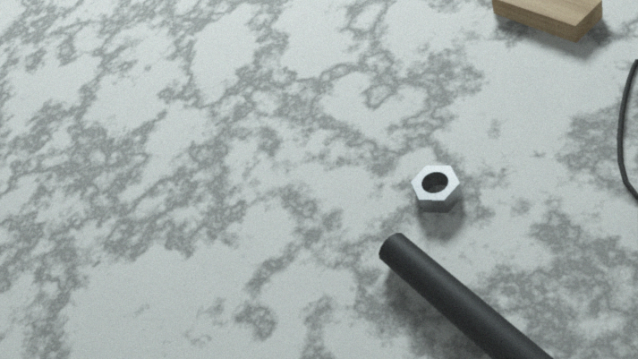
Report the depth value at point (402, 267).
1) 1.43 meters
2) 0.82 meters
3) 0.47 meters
3)
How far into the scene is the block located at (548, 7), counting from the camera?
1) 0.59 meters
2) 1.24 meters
1)
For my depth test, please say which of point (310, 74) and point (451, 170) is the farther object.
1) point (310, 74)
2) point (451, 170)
1)
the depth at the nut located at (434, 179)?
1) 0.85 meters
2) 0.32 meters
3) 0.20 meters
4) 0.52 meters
4)
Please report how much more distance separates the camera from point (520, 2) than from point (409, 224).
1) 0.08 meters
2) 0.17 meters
1)
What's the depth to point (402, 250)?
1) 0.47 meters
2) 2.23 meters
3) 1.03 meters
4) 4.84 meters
1)
